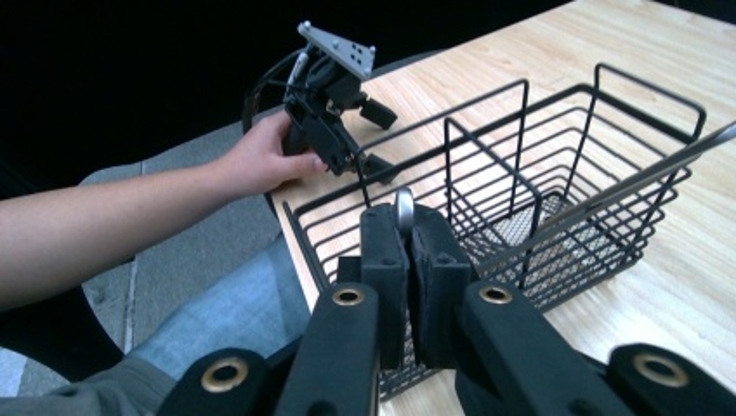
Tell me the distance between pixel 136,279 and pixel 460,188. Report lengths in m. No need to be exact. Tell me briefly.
1.2 m

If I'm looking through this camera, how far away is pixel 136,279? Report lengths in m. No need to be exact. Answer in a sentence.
I'd estimate 1.2 m.

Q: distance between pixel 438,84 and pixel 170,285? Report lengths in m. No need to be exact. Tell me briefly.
approx 1.1 m

